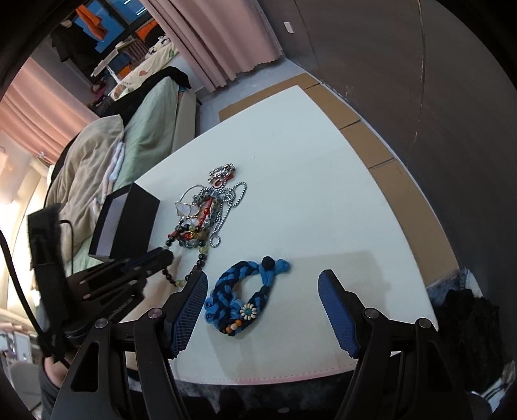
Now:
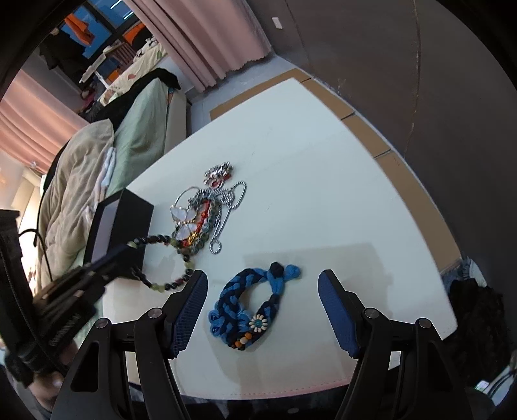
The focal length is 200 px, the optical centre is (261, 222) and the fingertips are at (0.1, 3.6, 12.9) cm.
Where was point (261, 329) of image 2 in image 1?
[251, 317]
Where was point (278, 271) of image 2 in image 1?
[269, 264]
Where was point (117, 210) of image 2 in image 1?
[125, 204]
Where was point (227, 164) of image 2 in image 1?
[230, 165]
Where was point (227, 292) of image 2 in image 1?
[222, 282]
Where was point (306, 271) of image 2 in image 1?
[295, 267]
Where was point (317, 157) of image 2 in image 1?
[313, 164]
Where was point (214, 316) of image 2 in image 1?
[208, 303]
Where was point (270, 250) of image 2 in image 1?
[265, 247]
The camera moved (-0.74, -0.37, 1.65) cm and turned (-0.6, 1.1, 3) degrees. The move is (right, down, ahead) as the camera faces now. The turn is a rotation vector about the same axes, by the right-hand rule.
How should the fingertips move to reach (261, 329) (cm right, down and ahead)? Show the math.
Same point in image 1: (251, 317)
Lens distortion: too large to triangulate
Estimated depth ≈ 13.4 cm
Right of the camera ≈ 0.0 cm
Down from the camera ≈ 8.0 cm
From the fingertips = (right, down, depth) − fingertips = (0.0, 8.0, 13.4) − (0.1, 3.6, 12.9) = (-0.1, 4.4, 0.5) cm
Is that point where the fingertips would close? no
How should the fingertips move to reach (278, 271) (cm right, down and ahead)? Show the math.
Same point in image 1: (269, 264)
Lens distortion: small
With the camera's turn undone = (269, 264) rotated by (0.6, -1.1, -3) degrees = (267, 261)
Shift in x = 267 − 278 = -11 px
Pixels from centre = 267 − 261 = 6 px
Depth = (focal length × move right − pixels from centre × move ahead) / shift = (200 × (-0.74) − 6 × 1.65) / (-11) = (-148 − 9.9) / (-11) = -157.9 / (-11) = 14.4 cm
Right of the camera = (x − centre x) × depth / focal length = (278 − 261) × 14.4 / 200 = 1.2 cm
Down from the camera = (y − centre y) × depth / focal length = (271 − 222) × 14.4 / 200 = 3.5 cm
From the fingertips = (right, down, depth) − fingertips = (1.2, 3.5, 14.4) − (0.1, 3.6, 12.9) = (1.1, -0.1, 1.5) cm
Is that point where the fingertips would close? maybe
